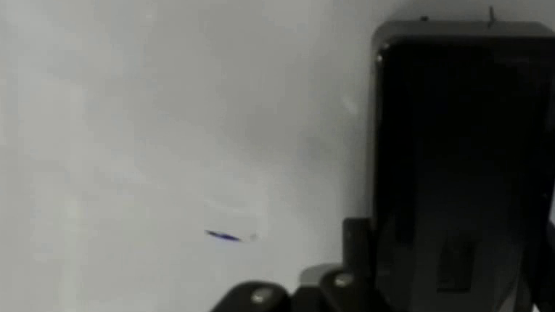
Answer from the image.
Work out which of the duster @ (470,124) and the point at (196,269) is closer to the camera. the duster @ (470,124)
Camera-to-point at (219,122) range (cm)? 16.5 centimeters
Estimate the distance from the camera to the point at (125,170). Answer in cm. 17.2 centimeters
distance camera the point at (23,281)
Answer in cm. 18.9 centimeters
